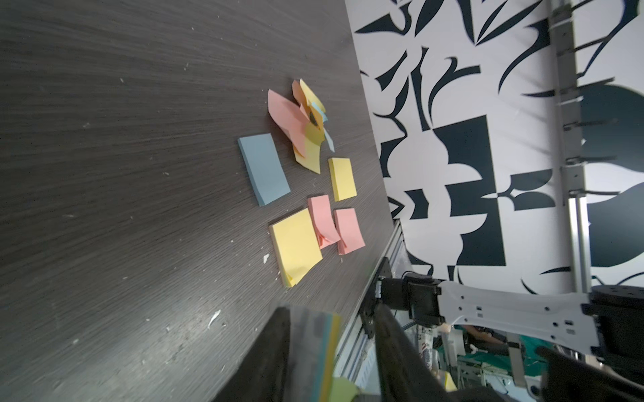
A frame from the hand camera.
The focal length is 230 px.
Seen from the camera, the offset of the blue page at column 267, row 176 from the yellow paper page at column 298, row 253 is 35 millimetres left, 94 millimetres up and 29 millimetres back.
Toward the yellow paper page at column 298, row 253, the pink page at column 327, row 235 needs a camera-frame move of 39 millimetres left, 12 millimetres down and 62 millimetres back.
